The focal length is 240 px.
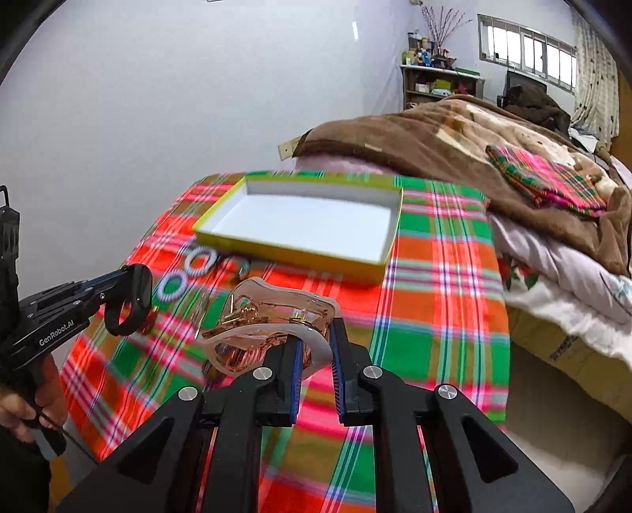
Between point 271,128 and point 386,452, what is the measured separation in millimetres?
1291

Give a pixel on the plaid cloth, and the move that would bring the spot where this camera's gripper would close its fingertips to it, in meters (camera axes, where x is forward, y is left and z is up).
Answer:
(435, 316), offset (0.084, -0.117, -0.014)

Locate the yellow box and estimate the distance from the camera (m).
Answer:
(300, 253), 0.261 m

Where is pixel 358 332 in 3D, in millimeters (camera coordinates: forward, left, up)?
(219, -41, -63)

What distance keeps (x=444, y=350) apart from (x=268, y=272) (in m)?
0.211

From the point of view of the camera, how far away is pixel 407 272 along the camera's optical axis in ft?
0.841

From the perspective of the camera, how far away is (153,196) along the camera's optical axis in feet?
2.630

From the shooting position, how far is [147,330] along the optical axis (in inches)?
9.92

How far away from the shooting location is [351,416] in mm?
62

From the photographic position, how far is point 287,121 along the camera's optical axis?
44.10 inches

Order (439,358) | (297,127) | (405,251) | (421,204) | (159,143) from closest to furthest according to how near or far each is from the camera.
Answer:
(439,358), (405,251), (421,204), (159,143), (297,127)

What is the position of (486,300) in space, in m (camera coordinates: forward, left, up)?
(0.211, -0.185, -0.038)

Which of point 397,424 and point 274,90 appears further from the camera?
point 274,90

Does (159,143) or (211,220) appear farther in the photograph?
(159,143)

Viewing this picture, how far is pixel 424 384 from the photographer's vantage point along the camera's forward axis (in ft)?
0.571

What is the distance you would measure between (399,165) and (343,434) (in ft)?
1.508

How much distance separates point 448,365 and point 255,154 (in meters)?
1.182

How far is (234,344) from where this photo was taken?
0.113m

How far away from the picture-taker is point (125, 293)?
16.5 centimetres
